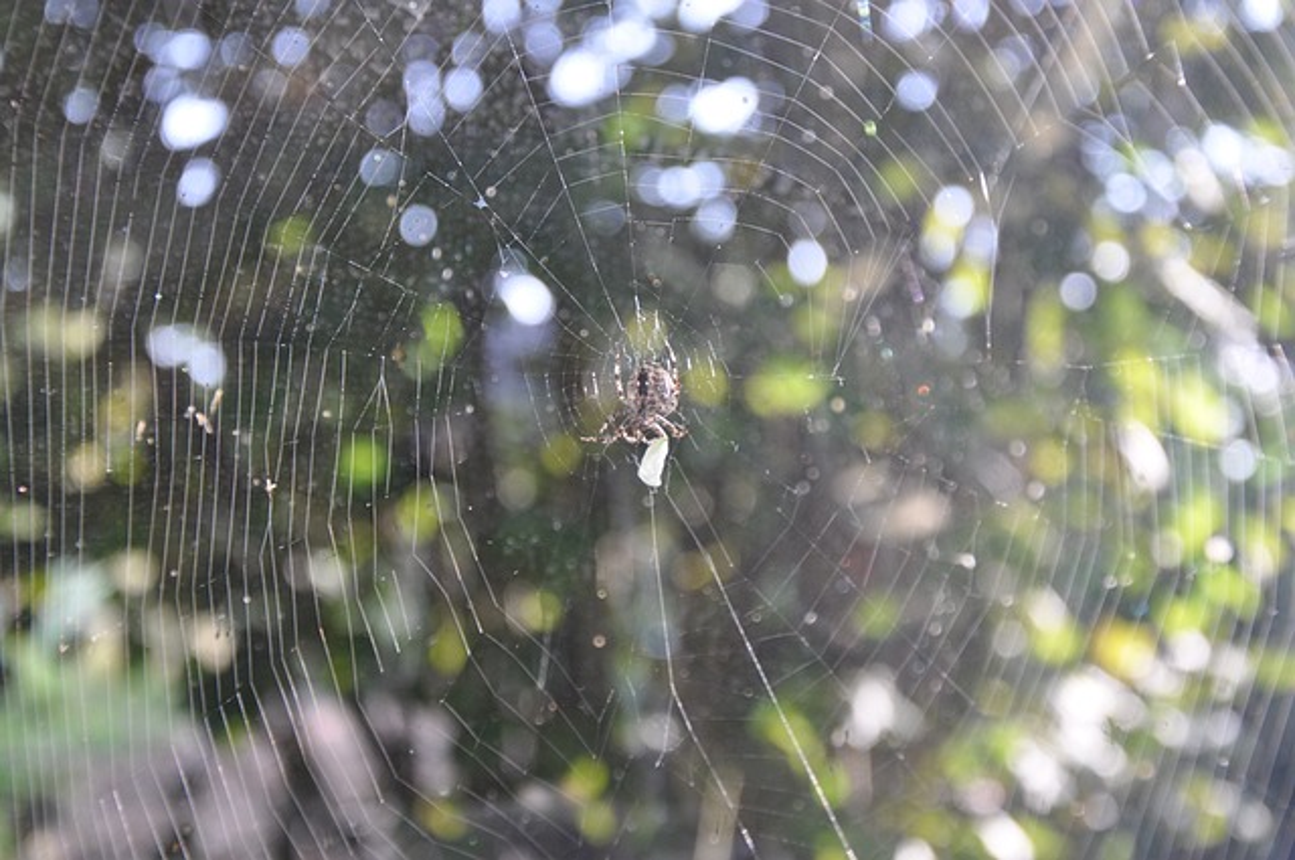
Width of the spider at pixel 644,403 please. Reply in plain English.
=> I'd estimate 1.6 centimetres.
